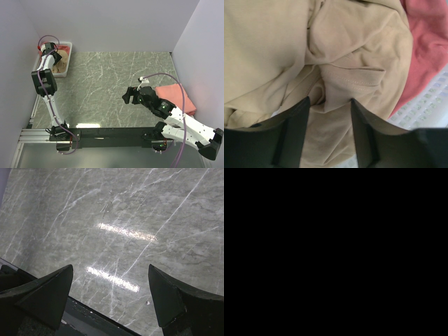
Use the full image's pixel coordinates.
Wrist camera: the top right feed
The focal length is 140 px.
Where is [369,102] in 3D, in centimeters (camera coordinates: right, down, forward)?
(4.1, 2.2, 16.3)

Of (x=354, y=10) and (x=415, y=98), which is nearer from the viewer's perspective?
(x=354, y=10)

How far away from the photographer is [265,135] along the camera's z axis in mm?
56

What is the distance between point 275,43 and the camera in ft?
0.387

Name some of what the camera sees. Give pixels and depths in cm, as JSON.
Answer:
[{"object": "tan t-shirt", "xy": [276, 42], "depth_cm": 11.8}, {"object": "white basket", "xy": [430, 105], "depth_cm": 17.1}]

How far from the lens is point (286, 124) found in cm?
8.0

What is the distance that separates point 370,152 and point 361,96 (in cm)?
8.6

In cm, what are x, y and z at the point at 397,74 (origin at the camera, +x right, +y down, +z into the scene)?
(8.4, -1.3, 18.5)

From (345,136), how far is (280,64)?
113 millimetres

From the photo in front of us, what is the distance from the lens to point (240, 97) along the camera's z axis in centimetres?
14.6

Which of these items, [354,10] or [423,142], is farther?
[354,10]

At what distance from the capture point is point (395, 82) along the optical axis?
0.606ft

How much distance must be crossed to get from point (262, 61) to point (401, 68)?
0.167 m

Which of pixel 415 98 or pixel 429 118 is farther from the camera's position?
pixel 415 98

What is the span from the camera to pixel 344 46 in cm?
15.0

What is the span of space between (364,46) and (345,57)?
0.123 ft

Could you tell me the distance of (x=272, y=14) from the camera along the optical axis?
0.113m

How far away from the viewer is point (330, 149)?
0.161m
